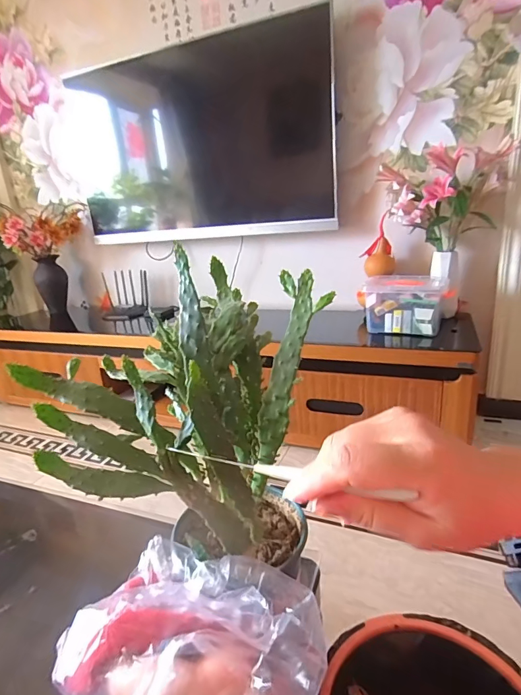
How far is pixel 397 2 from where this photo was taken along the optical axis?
1405 mm

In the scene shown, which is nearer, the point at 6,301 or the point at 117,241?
the point at 117,241

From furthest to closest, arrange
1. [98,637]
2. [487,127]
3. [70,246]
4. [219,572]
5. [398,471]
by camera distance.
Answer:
[70,246], [487,127], [219,572], [98,637], [398,471]

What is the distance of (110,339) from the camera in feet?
5.516

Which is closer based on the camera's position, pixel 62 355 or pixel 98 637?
pixel 98 637

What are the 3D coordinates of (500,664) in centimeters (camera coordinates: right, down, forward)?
(30.2, 39.9, 50.7)

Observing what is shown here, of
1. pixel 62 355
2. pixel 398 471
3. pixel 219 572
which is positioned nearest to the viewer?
pixel 398 471

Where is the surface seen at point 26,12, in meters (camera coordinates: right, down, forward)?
(-1.190, -1.699, 2.042)

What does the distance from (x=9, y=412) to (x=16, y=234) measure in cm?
89.2

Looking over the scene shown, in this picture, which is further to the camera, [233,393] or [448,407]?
[448,407]

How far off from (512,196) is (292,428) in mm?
1087

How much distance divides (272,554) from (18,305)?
2623 millimetres

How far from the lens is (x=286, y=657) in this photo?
0.896 feet

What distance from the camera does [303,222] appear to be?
1.568m

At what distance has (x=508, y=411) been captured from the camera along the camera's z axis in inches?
62.18

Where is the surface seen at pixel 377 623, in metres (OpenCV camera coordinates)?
(0.165, 0.388, 0.565)

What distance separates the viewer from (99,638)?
251 mm

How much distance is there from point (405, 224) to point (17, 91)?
2236mm

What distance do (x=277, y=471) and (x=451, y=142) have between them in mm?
1613

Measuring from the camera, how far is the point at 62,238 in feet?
6.739

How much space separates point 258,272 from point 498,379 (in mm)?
1087

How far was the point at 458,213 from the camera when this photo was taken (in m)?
1.366

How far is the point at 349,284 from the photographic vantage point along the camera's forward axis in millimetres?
1622
